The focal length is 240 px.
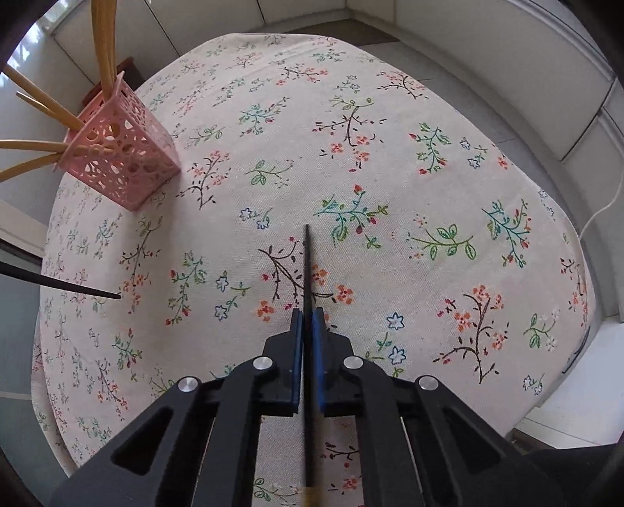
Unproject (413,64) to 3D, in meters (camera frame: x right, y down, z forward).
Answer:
(0.352, -0.642, 0.545)

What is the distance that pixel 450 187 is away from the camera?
0.13m

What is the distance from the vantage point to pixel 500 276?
0.365 feet

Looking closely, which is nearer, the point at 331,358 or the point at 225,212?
the point at 331,358

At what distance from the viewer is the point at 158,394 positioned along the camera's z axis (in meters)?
0.13

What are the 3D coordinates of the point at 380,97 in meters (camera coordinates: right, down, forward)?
(0.063, -0.139, 0.168)

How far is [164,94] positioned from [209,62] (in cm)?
8.5

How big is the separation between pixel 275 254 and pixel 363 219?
56 millimetres

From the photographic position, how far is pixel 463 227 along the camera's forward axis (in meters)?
0.12

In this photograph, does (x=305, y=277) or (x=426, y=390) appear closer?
(x=426, y=390)

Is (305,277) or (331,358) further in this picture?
(305,277)

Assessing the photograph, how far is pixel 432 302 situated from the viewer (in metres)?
0.12

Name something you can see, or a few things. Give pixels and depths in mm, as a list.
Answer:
- tablecloth [389, 156]: 148 mm

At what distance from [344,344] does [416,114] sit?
0.594 ft

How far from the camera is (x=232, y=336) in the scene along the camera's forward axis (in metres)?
0.13

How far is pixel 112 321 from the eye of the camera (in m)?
0.15

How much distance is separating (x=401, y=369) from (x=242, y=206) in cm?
14.1

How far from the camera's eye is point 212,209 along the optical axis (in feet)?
0.53
